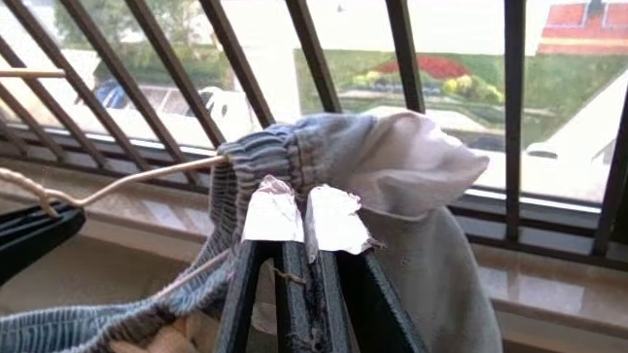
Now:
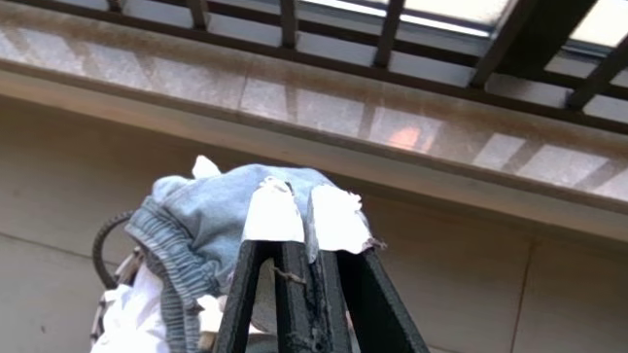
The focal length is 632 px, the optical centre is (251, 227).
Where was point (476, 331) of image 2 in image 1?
out of view
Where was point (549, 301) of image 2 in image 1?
out of view
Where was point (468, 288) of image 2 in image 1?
out of view
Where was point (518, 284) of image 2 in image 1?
out of view
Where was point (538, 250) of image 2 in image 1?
out of view
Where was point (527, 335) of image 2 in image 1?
out of view
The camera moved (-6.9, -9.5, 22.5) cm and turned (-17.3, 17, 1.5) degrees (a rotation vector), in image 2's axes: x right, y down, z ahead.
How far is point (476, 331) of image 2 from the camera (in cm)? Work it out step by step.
Match in image 1: out of view, so can't triangulate
Depth by eye ≈ 108.0 cm
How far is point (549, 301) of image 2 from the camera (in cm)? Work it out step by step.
Match in image 1: out of view, so can't triangulate
Depth by eye ≈ 107.3 cm
